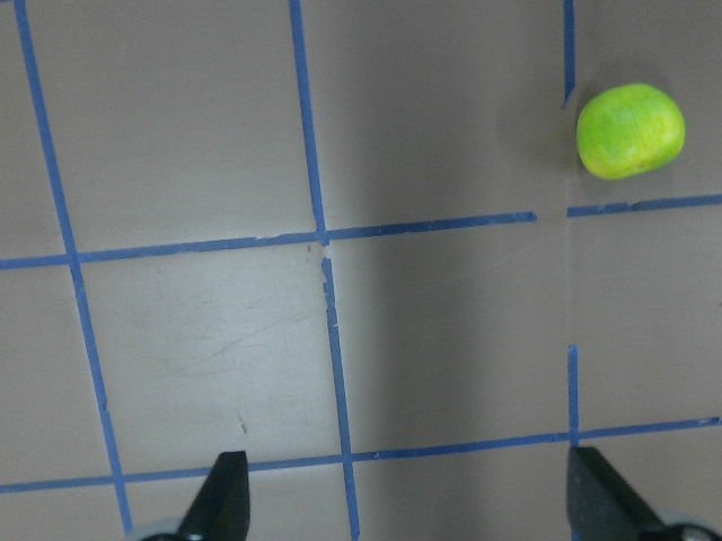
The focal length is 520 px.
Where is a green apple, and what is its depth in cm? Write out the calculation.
Position in the image: (630, 129)
Edges: (617, 86), (641, 173)
Span in pixels = sqrt((641 - 617)**2 + (173 - 86)**2) = 90 px
Actual span ~ 7.7 cm
Depth = focal length * actual span / span in pixels = 520 * 7.7 / 90 = 44.5 cm
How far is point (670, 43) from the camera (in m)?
0.478
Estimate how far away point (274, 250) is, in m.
0.504
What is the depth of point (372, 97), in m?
0.478
